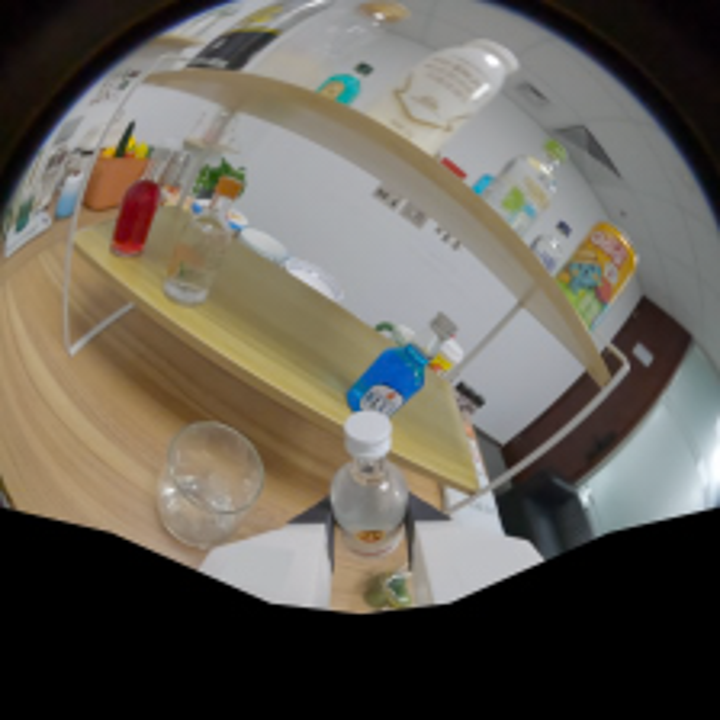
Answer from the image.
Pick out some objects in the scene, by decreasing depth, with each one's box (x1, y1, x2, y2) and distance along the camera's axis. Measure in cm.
1. two-tier wooden shelf: [74, 71, 611, 492], 23.3 cm
2. white bottle: [530, 222, 569, 276], 22.7 cm
3. clear drinking glass: [158, 421, 264, 550], 20.2 cm
4. blue liquid bottle: [347, 315, 456, 418], 19.8 cm
5. clear bottle with orange cap: [164, 177, 241, 305], 15.8 cm
6. clear bottle with green cap: [482, 138, 566, 238], 12.3 cm

